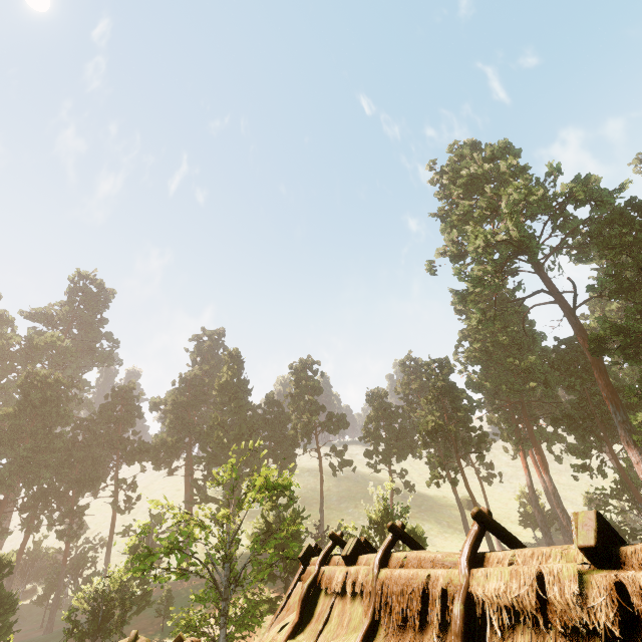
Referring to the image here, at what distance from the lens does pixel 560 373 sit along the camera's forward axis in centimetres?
4112

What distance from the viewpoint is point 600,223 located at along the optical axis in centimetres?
3083

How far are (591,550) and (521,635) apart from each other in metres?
0.94

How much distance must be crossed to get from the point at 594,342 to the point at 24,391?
65.2 metres

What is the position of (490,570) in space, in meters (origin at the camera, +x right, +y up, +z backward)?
(1.61, -2.37, -3.06)

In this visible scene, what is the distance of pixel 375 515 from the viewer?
27.9 metres

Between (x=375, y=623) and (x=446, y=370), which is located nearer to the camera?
(x=375, y=623)

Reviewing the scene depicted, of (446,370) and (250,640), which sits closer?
(250,640)

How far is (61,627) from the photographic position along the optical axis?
3722cm

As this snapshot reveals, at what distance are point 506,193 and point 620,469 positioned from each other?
30.9 meters

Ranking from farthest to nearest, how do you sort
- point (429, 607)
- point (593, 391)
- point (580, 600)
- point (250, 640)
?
point (593, 391), point (250, 640), point (429, 607), point (580, 600)

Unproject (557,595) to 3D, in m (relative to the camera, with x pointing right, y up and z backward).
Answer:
(1.78, -2.07, -2.42)

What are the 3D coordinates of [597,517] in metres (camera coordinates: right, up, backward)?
(2.23, -1.58, -2.59)

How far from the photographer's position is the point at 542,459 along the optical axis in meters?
38.0

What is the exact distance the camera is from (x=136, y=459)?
4738 centimetres

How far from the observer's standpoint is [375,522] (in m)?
28.7

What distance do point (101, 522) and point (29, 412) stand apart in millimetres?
43158

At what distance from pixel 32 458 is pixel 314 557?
50.2 m

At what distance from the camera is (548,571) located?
2.59 m

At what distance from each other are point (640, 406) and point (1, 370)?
9199 centimetres

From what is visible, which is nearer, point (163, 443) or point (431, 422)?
point (431, 422)

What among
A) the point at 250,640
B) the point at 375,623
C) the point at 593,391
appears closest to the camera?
the point at 375,623

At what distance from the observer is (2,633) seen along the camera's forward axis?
20.8 m
